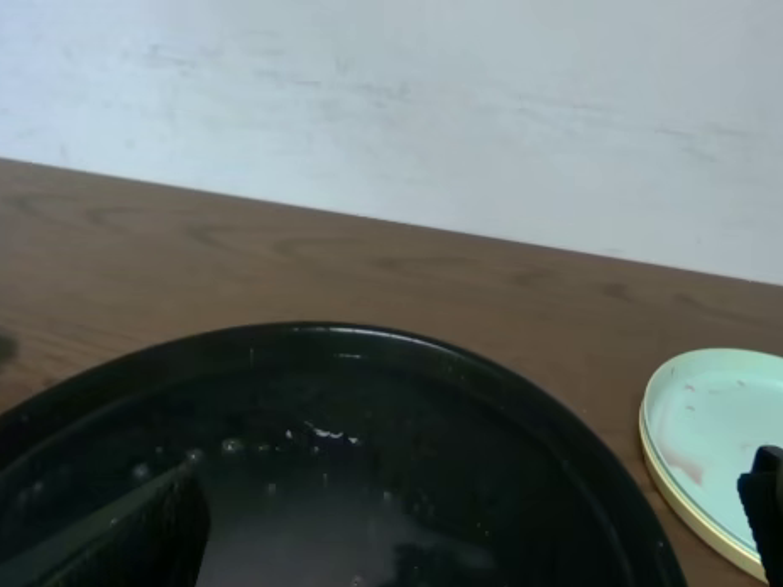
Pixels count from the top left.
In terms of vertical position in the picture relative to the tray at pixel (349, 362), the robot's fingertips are further down.
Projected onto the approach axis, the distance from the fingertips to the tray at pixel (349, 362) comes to 25.7 centimetres.
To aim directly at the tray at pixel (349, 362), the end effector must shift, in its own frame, down.
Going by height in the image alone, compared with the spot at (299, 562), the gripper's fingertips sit higher.
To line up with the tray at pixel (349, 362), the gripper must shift left.
